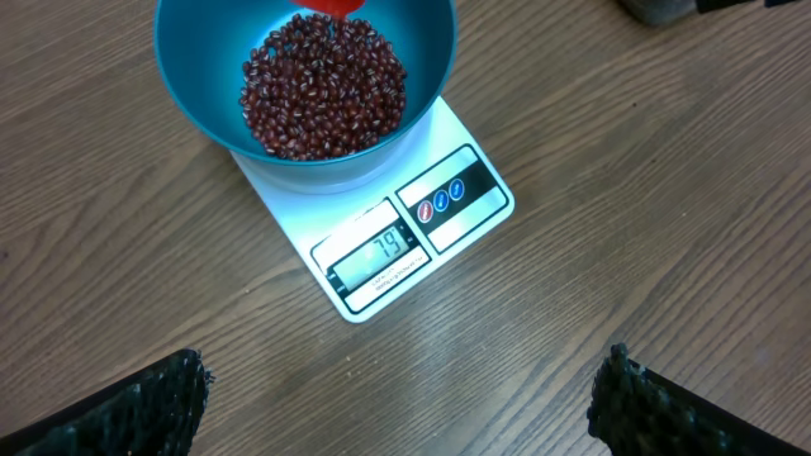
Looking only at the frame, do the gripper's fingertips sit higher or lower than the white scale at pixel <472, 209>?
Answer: Lower
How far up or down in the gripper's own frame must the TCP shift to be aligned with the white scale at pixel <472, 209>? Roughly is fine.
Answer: Down: 49 mm
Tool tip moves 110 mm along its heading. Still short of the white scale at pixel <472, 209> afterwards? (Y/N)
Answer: Y
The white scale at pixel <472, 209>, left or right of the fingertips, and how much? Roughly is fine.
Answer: Right: 48 mm
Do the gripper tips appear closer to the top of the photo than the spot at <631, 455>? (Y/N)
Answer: Y
